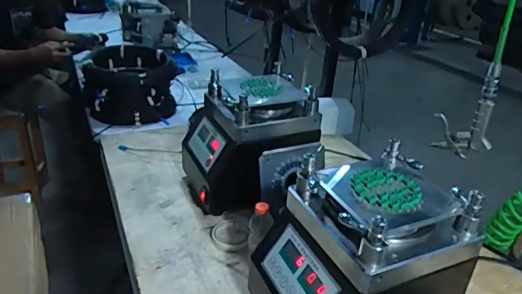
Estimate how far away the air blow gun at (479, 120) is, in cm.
74.5
